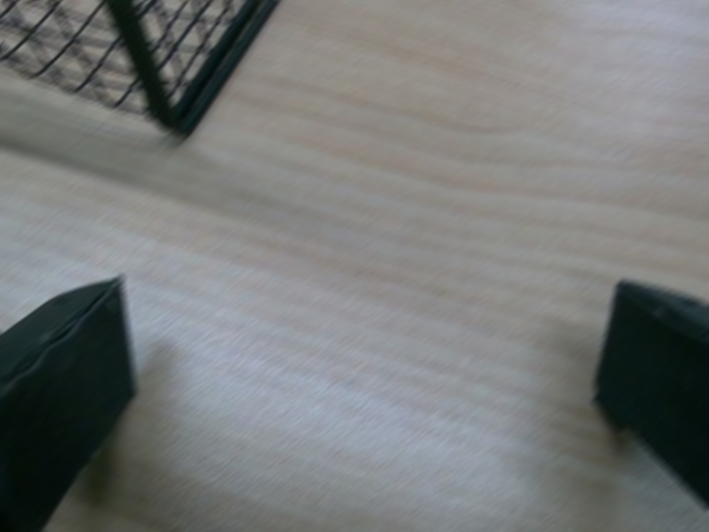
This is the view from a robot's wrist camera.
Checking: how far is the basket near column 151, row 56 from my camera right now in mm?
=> 97
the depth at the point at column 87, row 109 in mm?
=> 125
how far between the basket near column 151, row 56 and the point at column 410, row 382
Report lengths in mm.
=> 85
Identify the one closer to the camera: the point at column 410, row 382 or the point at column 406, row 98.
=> point at column 410, row 382
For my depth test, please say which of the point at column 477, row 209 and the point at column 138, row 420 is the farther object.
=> point at column 477, row 209
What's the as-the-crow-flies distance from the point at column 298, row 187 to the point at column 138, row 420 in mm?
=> 62
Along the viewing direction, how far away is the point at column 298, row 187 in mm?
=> 117
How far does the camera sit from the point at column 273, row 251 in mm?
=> 109
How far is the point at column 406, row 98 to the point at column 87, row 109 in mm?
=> 87
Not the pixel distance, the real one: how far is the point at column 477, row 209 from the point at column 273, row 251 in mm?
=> 49
